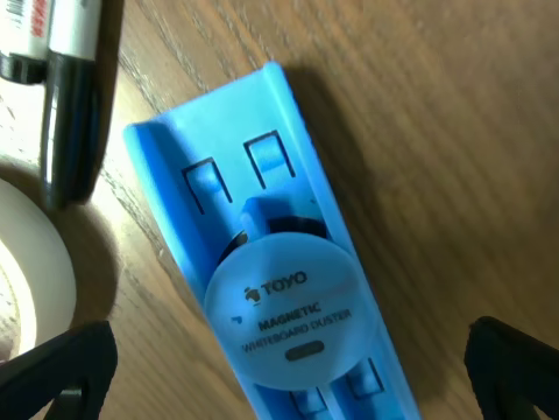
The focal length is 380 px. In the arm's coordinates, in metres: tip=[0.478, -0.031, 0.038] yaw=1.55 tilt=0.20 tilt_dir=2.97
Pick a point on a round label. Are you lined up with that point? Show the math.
Round label: at (290, 314)
Spot straight below the gripper: (283, 308)
Offset right in the image ≈ 0.003 m
Offset up in the image ≈ -0.002 m
Image right, in the arm's axes = (cos(yaw), sin(yaw)) = (cos(1.55), sin(1.55)) = (0.021, 1.000)
Image up, in the arm's axes = (-sin(yaw), cos(yaw)) = (-1.000, 0.021)
Move = offset right × image right + offset up × image up = 0.003 × (0.021, 1.000) + (-0.002) × (-1.000, 0.021) = (0.002, 0.003) m
Goal = tip + move = (0.478, -0.031) + (0.002, 0.003) = (0.480, -0.028) m
Length of the move = √(0.002² + 0.003²) = 0.004 m
Lined up (within 0.02 m)? 0.004 < 0.02, so yes
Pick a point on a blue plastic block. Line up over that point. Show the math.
Blue plastic block: at (240, 198)
Spot straight below the gripper: (283, 308)
Offset right in the image ≈ -0.014 m
Offset up in the image ≈ 0.030 m
Image right, in the arm's axes = (cos(yaw), sin(yaw)) = (cos(1.55), sin(1.55)) = (0.021, 1.000)
Image up, in the arm's axes = (-sin(yaw), cos(yaw)) = (-1.000, 0.021)
Move = offset right × image right + offset up × image up = -0.014 × (0.021, 1.000) + 0.030 × (-1.000, 0.021) = (-0.030, -0.013) m
Goal = tip + move = (0.478, -0.031) + (-0.030, -0.013) = (0.448, -0.044) m
Length of the move = √((-0.030)² + (-0.013)²) = 0.033 m
Lined up to begin with (within 0.02 m)? 0.033 ≥ 0.02, so no
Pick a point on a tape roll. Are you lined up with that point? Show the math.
Tape roll: at (2, 222)
Spot straight below the gripper: (283, 308)
Offset right in the image ≈ -0.090 m
Offset up in the image ≈ 0.023 m
Image right, in the arm's axes = (cos(yaw), sin(yaw)) = (cos(1.55), sin(1.55)) = (0.021, 1.000)
Image up, in the arm's axes = (-sin(yaw), cos(yaw)) = (-1.000, 0.021)
Move = offset right × image right + offset up × image up = -0.090 × (0.021, 1.000) + 0.023 × (-1.000, 0.021) = (-0.025, -0.090) m
Goal = tip + move = (0.478, -0.031) + (-0.025, -0.090) = (0.453, -0.121) m
Length of the move = √((-0.025)² + (-0.090)²) = 0.093 m
Lined up (within 0.02 m)? 0.093 ≥ 0.02, so no
